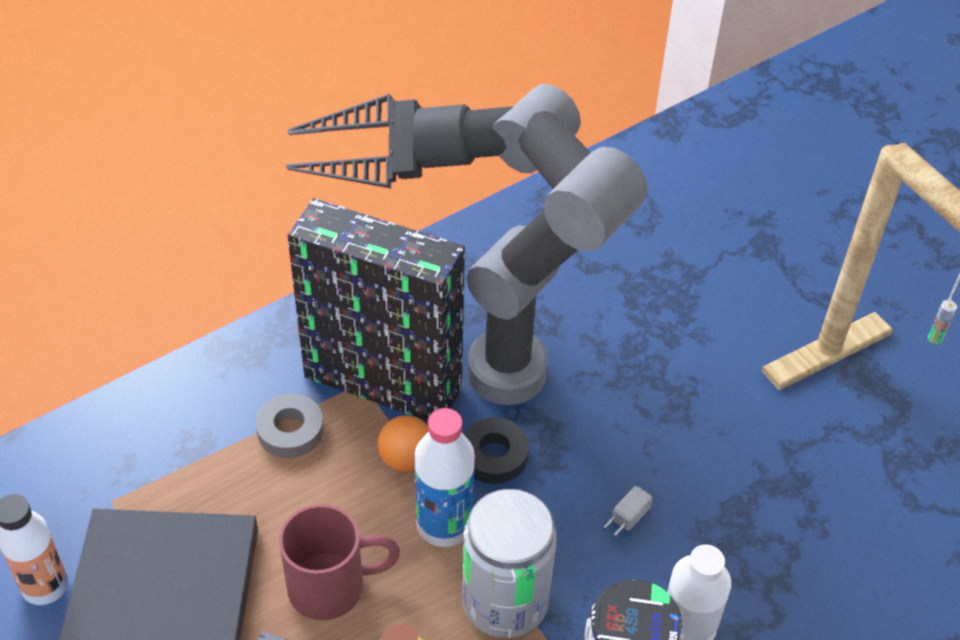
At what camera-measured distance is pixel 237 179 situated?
2.778 meters

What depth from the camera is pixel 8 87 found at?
294.4cm

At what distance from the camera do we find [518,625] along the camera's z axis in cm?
126.6

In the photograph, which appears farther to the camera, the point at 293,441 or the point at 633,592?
the point at 293,441

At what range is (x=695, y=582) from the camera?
1.217 m

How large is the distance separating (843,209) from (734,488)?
1.455ft

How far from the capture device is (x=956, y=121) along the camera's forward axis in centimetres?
177.7

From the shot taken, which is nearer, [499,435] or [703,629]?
[703,629]

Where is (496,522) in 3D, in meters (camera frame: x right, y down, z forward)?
(0.014, 0.178, 1.208)

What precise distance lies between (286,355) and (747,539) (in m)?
0.527

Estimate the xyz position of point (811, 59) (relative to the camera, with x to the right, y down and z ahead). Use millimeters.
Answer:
(447, -351, 1852)

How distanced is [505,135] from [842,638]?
1.929ft

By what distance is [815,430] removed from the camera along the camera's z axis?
4.765 ft

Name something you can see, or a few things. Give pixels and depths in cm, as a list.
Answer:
- mug (323, 549): 133.1 cm
- ball (401, 442): 136.6 cm

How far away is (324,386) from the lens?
1475 mm

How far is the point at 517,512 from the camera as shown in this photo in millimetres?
1215

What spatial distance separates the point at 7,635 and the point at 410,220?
1.548 meters

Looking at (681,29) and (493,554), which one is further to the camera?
(681,29)
